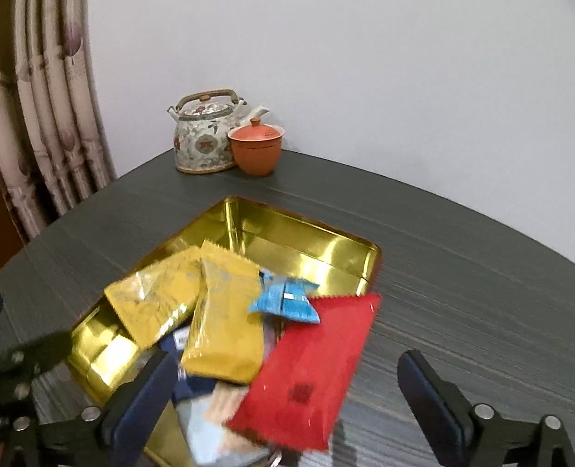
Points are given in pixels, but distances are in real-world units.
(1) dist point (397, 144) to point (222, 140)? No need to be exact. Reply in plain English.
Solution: 11 inches or so.
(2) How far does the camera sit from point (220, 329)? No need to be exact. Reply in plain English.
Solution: About 6 inches.
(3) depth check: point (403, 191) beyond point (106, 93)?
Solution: no
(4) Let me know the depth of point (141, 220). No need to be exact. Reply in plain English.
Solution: 14 inches, roughly.
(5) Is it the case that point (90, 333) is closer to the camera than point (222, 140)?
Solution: yes
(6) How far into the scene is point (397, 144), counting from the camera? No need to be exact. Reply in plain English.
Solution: Looks like 17 inches.
